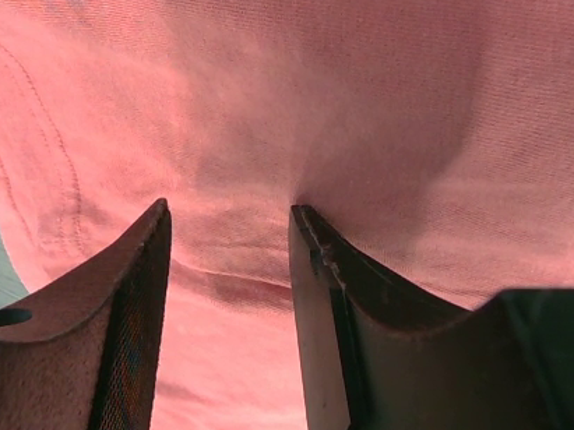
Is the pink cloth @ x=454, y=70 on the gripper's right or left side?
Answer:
Right.
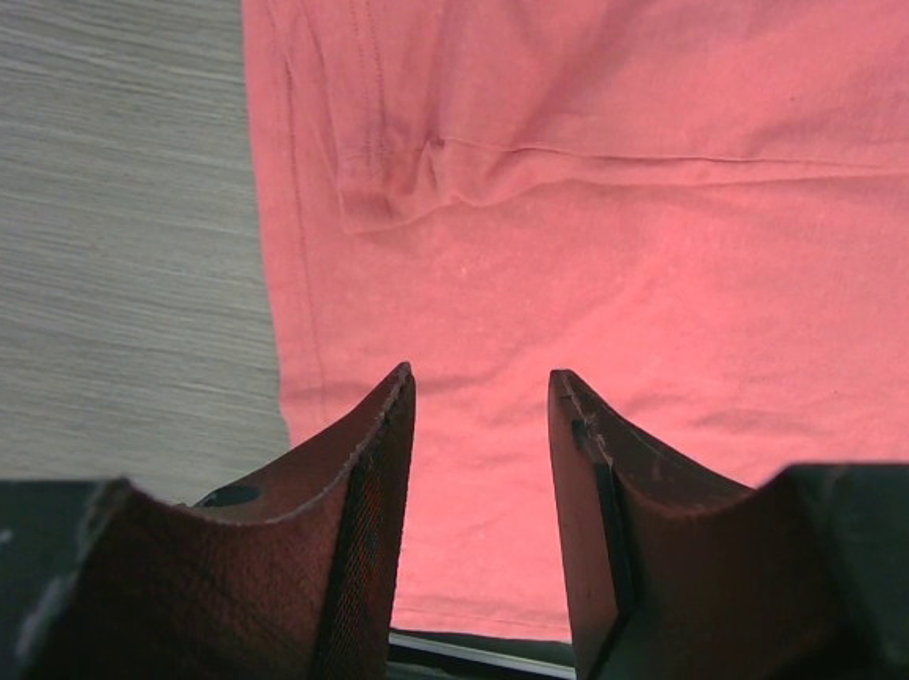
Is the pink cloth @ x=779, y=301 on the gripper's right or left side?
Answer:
Right.
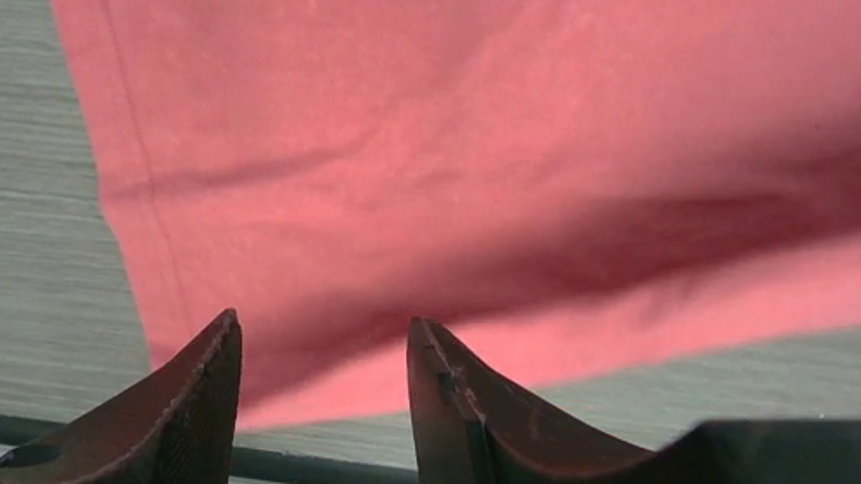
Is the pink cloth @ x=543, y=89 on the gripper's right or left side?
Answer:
Right.
